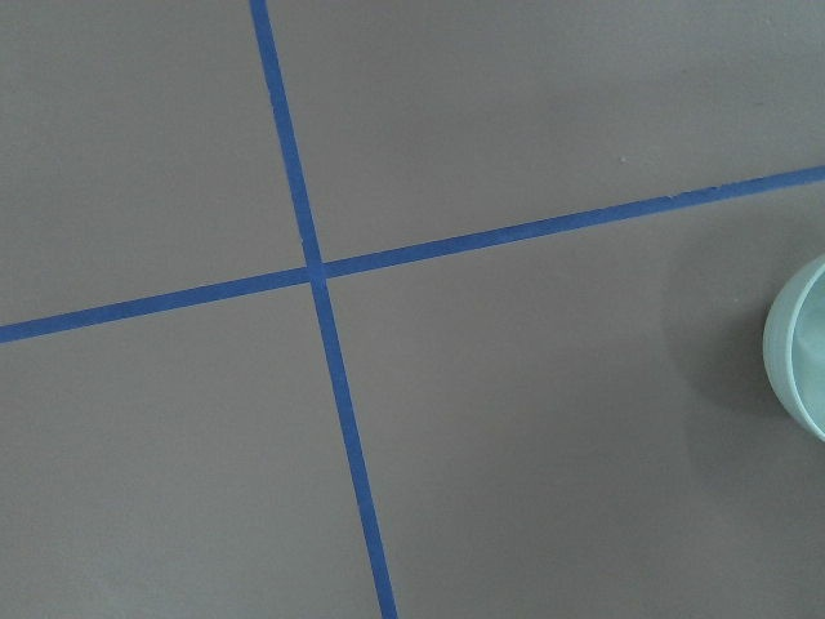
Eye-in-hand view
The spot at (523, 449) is 0.000 m above the table.
